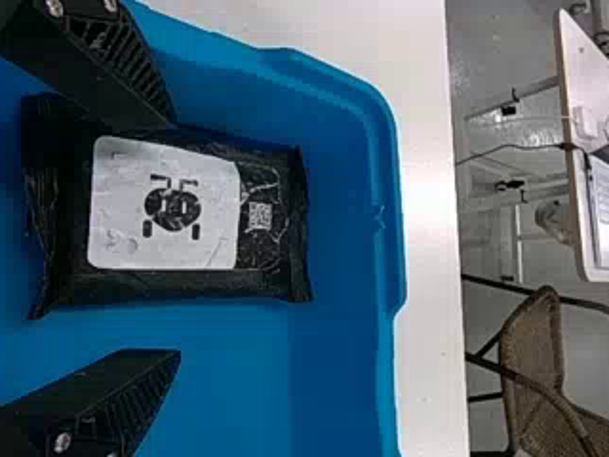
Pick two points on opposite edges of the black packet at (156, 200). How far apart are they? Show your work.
Real size ≈ 13.3 cm
Edges: (30, 206), (307, 194)
Size in pixels = sqrt((307 - 30)^2 + (206 - 194)^2) = 277 px
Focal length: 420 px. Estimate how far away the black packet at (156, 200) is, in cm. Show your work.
Depth = focal length * real size / size in pixels = 420 * 13.3 / 277 = 20.2 cm
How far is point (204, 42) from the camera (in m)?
0.163
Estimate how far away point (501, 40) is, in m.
2.290
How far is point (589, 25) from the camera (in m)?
3.332
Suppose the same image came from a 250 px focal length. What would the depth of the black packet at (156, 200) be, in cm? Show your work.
Depth = focal length * real size / size in pixels = 250 * 13.3 / 277 = 12.0 cm
